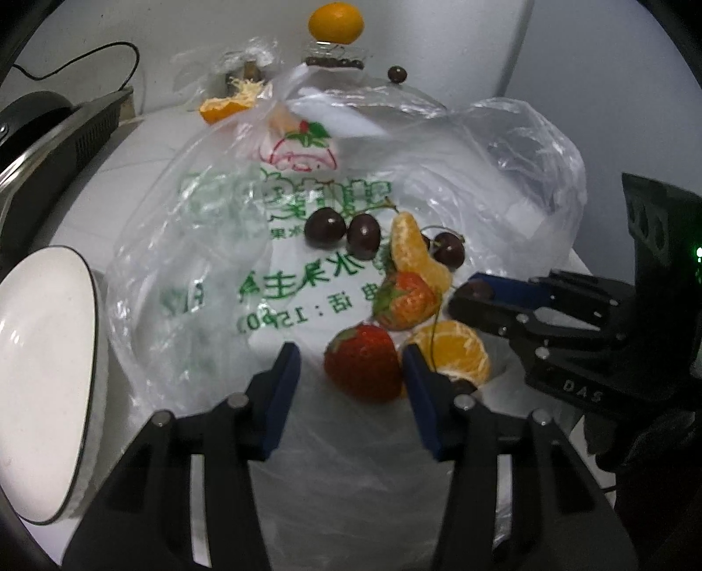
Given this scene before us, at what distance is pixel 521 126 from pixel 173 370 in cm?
25.7

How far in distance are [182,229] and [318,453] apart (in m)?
0.145

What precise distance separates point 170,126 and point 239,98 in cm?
14.9

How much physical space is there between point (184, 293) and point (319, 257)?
0.298 ft

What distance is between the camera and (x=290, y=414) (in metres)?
0.113

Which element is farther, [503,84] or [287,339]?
[503,84]

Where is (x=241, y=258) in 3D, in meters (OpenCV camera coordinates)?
(-0.069, -0.016, 0.163)

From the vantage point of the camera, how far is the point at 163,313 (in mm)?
123

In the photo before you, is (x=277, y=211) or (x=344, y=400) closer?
(x=344, y=400)

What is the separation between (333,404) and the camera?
0.120m

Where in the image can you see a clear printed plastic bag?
(220, 264)

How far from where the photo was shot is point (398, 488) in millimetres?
96

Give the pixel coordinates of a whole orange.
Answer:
[335, 22]

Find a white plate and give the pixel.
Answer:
(40, 373)

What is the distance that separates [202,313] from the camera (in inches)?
5.24

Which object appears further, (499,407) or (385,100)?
(385,100)

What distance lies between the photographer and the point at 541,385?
0.089m

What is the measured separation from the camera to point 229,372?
11.7cm

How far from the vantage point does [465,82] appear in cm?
55.9

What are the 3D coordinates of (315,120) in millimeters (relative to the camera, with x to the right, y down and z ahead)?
(-22, -109, 154)
